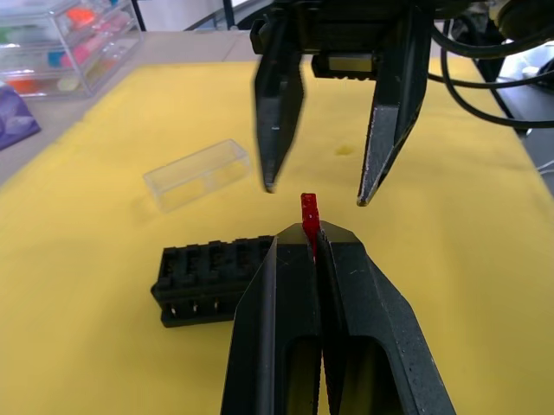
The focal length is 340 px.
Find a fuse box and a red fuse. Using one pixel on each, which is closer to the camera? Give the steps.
Fuse box: pixel (208, 278), depth ≈ 20.1 cm
Red fuse: pixel (309, 216), depth ≈ 9.0 cm
Comparison: 9.0 < 20.1
Closer: red fuse
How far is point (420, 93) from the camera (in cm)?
10.9
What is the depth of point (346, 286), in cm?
6.6
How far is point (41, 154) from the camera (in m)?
0.380
